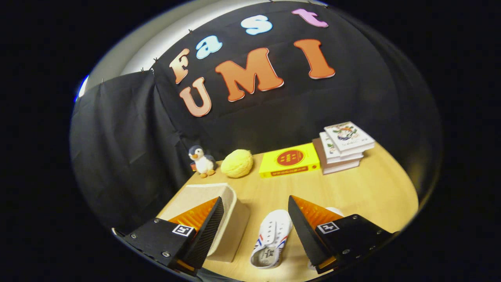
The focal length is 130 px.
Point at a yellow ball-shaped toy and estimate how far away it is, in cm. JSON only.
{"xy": [237, 163], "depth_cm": 58.9}
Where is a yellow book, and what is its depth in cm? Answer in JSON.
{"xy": [292, 159], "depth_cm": 52.3}
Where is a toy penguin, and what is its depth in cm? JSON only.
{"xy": [204, 159], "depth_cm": 73.3}
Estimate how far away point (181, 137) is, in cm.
107.6
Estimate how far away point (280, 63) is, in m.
0.572
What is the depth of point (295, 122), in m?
0.735
